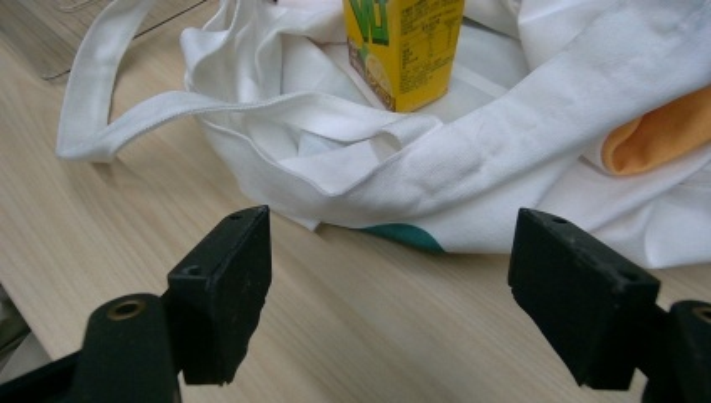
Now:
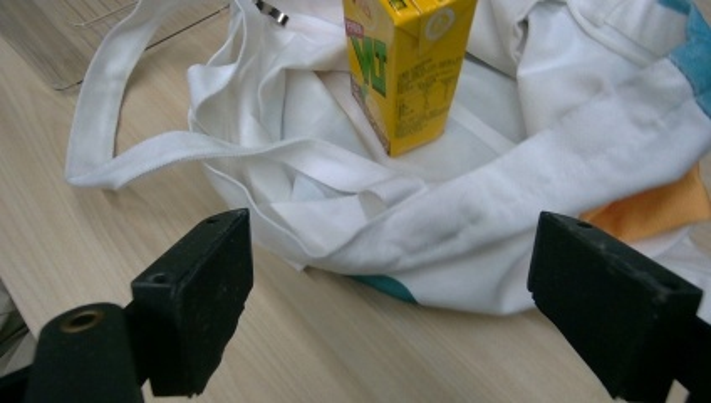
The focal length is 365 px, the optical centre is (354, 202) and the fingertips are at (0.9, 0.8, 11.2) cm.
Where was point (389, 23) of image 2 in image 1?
out of view
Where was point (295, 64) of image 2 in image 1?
[291, 29]
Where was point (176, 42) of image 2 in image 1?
[167, 30]
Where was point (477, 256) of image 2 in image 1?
[501, 190]
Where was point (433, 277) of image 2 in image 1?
[456, 219]
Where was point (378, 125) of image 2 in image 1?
[380, 84]
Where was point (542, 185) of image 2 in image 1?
[564, 107]
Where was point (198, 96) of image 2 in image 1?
[194, 57]
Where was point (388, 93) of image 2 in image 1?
[390, 39]
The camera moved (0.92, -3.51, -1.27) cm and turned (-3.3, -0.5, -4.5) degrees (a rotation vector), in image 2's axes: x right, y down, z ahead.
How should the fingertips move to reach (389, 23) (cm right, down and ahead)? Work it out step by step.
Same point in image 1: out of view, so can't triangulate
Depth ≈ 15.4 cm
Right of the camera = (x − centre x) × depth ÷ focal length = (389 − 354) × 15.4 ÷ 365 = 1.5 cm
Down from the camera = (y − centre y) × depth ÷ focal length = (23 − 202) × 15.4 ÷ 365 = -7.6 cm
From the fingertips = (right, down, depth) − fingertips = (1.5, -7.6, 15.4) − (0.9, 0.8, 11.2) = (0.6, -8.4, 4.2) cm
Is that point where the fingertips would close? no
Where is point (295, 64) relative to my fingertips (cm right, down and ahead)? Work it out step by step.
Same point in image 1: (291, 29)
Lens distortion: small
Without the rotation = (291, 29) rotated by (3.3, 0.5, 4.5) degrees = (307, -2)
Parallax in y = -2 − 64 = -66 px
Pixels from centre = -2 − 202 = -204 px
Depth = (focal length × move down − pixels from centre × move ahead) ÷ parallax = (365 × (-3.51) − (-204) × (-1.27)) ÷ (-66) = (-1281.15 − 259.08) ÷ (-66) = -1540.23 ÷ (-66) = 23.3 cm
Right of the camera = (x − centre x) × depth ÷ focal length = (295 − 354) × 23.3 ÷ 365 = -3.8 cm
Down from the camera = (y − centre y) × depth ÷ focal length = (64 − 202) × 23.3 ÷ 365 = -8.8 cm
From the fingertips = (right, down, depth) − fingertips = (-3.8, -8.8, 23.3) − (0.9, 0.8, 11.2) = (-4.7, -9.6, 12.1) cm
Is that point where the fingertips would close? no
